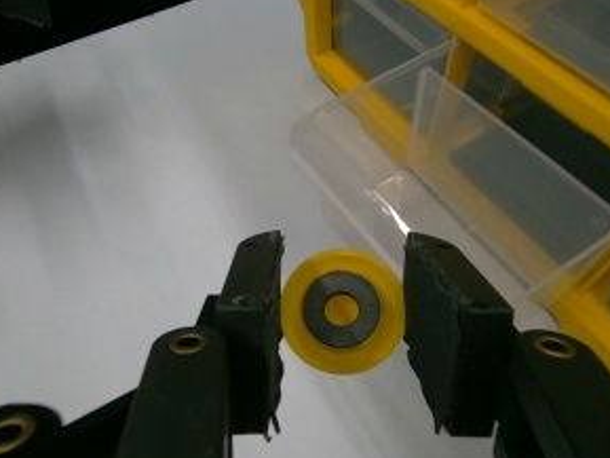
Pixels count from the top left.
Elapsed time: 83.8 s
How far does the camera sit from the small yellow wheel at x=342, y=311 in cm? 8.6
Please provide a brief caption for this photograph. Gripper holding a round yellow object
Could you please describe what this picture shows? A black two-jawed gripper holds a round yellow object with a dark ring on its face, near a yellow-framed storage unit with clear drawers on a pale surface.
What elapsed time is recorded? The recorded elapsed time is 83.8 seconds.
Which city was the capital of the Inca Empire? The capital of the Inca Empire was Cusco.
